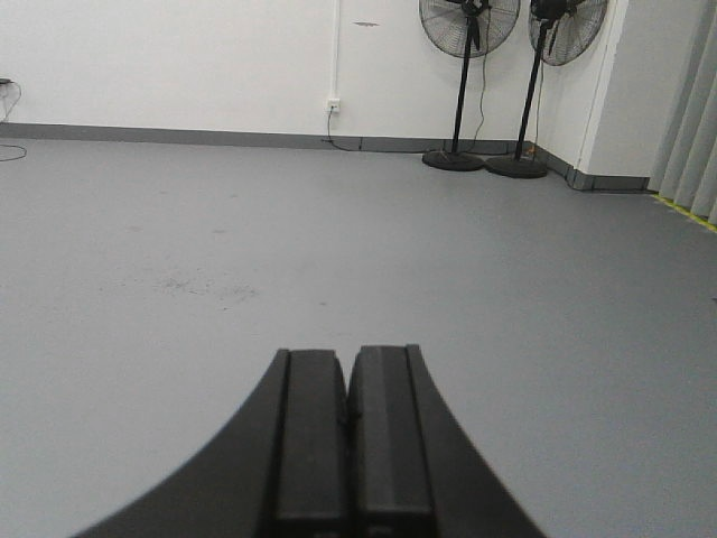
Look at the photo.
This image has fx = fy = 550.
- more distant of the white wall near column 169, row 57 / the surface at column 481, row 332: The white wall near column 169, row 57
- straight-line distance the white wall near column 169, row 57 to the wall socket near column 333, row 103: 1.0 m
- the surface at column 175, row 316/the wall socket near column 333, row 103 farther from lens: The wall socket near column 333, row 103
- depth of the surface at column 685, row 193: 2.9 m
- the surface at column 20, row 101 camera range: 3.4 m
